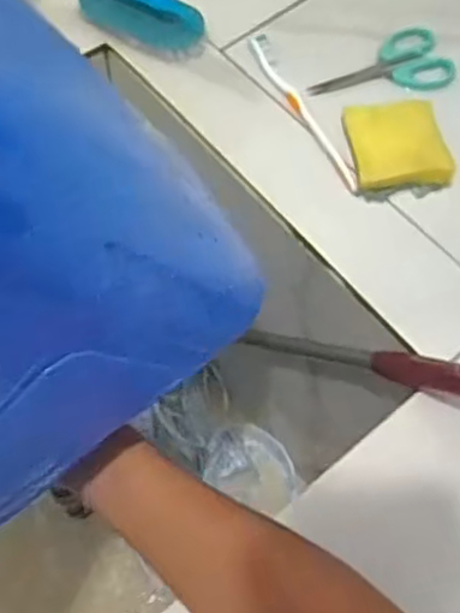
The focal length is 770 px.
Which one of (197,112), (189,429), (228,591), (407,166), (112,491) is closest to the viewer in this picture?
(228,591)

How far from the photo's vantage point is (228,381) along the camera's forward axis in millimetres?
939

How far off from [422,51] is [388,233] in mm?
177

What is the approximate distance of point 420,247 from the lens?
0.582 meters

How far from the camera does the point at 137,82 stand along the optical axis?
0.650 m

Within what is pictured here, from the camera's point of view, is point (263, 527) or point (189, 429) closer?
point (263, 527)

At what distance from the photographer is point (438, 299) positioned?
58.5 cm

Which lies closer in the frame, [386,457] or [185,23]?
[386,457]

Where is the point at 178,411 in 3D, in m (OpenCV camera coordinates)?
(-0.063, 0.124, 0.937)

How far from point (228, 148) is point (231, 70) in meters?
0.077

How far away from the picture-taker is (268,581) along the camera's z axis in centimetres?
40.8

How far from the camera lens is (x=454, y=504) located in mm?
493

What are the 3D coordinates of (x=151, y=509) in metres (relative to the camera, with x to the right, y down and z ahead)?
(-0.045, 0.114, 0.449)

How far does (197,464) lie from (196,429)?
0.208 ft

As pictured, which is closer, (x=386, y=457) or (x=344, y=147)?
(x=386, y=457)

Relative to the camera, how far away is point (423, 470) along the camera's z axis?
502 mm

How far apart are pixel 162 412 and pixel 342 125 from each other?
0.446 meters

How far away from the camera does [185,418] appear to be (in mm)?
934

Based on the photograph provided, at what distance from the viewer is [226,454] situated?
2.926 feet

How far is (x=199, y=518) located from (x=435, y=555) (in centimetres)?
15.5

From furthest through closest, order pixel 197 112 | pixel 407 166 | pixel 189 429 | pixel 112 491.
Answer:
pixel 189 429 > pixel 197 112 > pixel 407 166 > pixel 112 491

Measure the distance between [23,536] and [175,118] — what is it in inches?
19.78

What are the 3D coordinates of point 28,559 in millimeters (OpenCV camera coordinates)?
(-220, 272, 858)
